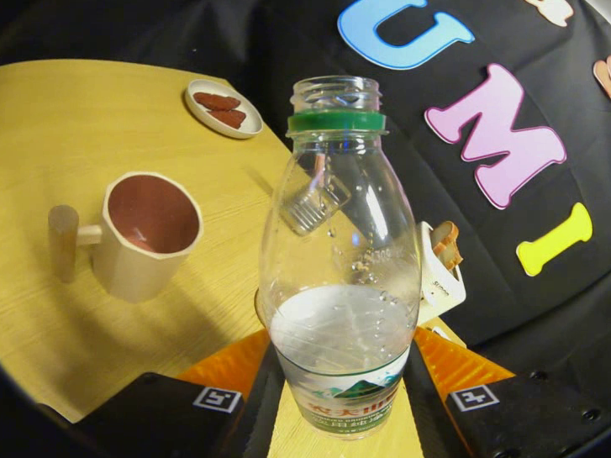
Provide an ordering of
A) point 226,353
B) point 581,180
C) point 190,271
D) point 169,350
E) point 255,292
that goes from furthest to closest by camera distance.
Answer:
point 581,180, point 255,292, point 190,271, point 169,350, point 226,353

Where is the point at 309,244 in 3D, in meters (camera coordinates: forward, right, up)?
(0.087, 0.001, -0.005)

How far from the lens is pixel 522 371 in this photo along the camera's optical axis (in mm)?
566

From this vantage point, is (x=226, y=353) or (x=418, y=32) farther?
(x=418, y=32)

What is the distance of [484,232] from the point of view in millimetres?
618

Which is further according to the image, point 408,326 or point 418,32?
point 418,32

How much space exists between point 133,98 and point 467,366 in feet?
2.065

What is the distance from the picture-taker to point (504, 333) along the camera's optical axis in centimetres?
71.2

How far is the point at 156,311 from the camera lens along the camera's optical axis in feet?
0.746

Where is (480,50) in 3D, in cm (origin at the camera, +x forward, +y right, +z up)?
(44.5, 42.3, 52.1)

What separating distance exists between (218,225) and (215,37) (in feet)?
2.625

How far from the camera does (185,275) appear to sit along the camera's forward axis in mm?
283

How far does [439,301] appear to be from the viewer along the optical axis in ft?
1.194

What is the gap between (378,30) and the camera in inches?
20.37

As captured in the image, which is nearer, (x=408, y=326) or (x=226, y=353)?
(x=408, y=326)

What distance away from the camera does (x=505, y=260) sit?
2.039ft

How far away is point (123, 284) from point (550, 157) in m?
0.865

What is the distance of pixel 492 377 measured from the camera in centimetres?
7.2

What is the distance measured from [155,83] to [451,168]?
0.764 meters

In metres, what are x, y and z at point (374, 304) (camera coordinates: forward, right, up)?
(0.087, 0.022, -0.029)

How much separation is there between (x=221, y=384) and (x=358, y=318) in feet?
0.205

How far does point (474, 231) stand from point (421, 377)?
2.208 ft

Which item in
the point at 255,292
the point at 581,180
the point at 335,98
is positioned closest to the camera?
the point at 335,98
